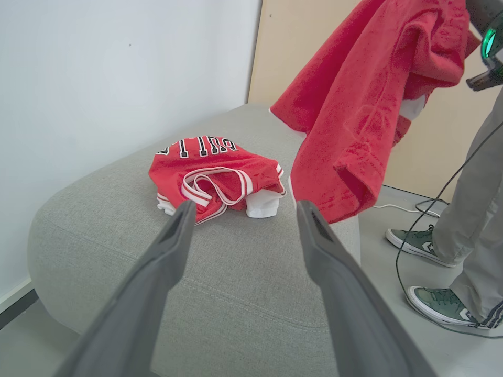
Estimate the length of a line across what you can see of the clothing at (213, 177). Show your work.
Physical span: about 19.2 cm
Edges: (155, 183), (283, 172)
Apparent span = sqrt((283 - 155)^2 + (183 - 172)^2) = 128 px
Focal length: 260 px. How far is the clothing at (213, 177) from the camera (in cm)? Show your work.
Distance from the camera = focal length * physical span / apparent span = 260 * 19.2 / 128 = 39.0 cm
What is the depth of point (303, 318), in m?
0.312
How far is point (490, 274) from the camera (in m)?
0.616
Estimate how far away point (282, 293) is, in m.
0.324
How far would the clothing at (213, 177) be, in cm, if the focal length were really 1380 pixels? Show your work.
Distance from the camera = focal length * physical span / apparent span = 1380 * 19.2 / 128 = 207.0 cm
